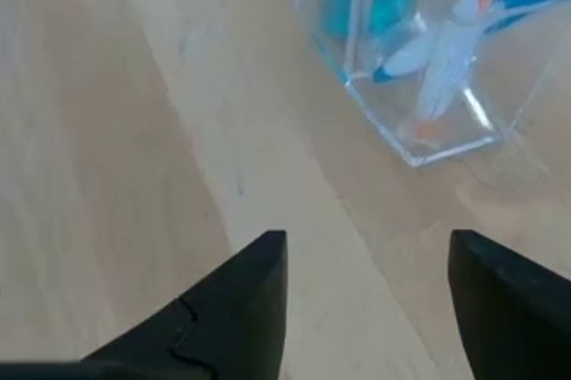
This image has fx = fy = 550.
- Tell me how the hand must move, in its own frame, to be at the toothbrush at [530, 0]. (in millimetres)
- 66mm right, then 39mm up, then 106mm forward.
